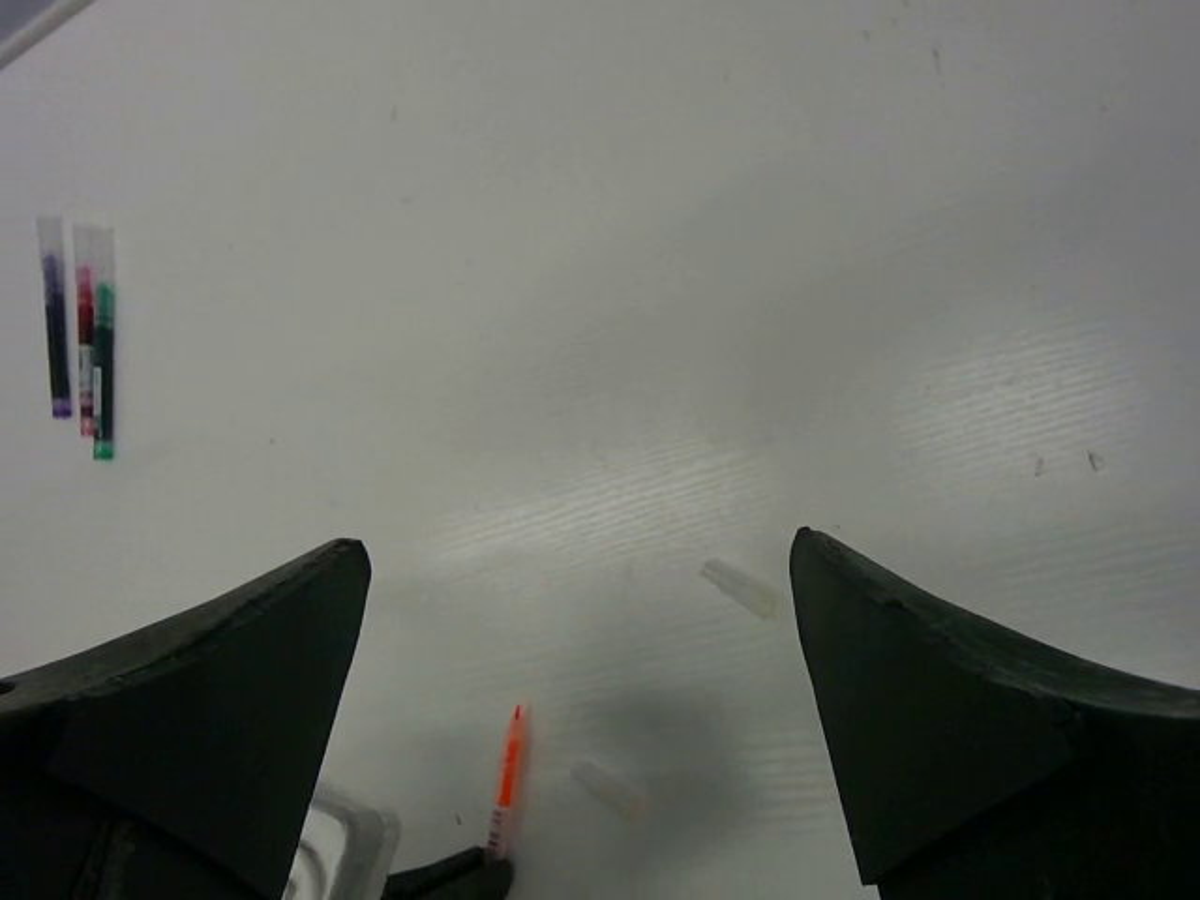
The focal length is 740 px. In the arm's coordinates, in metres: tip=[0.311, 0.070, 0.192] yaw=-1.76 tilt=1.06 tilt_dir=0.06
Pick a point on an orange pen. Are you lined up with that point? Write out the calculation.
Orange pen: at (501, 825)
Going straight down, the gripper lands at: (761, 551)
Error right in the picture ≈ -0.126 m
Error up in the picture ≈ -0.125 m
Picture right, in the arm's axes = (cos(yaw), sin(yaw)) = (cos(-1.76), sin(-1.76)) = (-0.188, -0.982)
Picture up, in the arm's axes = (-sin(yaw), cos(yaw)) = (0.982, -0.188)
Move = error right * picture right + error up * picture up = -0.126 * (-0.188, -0.982) + (-0.125) * (0.982, -0.188) = (-0.099, 0.147) m
Goal = tip + move = (0.311, 0.070) + (-0.099, 0.147) = (0.212, 0.217) m
Length of the move = sqrt((-0.099)^2 + 0.147^2) = 0.177 m
Lined up (within 0.02 m)? 0.177 >= 0.02, so no
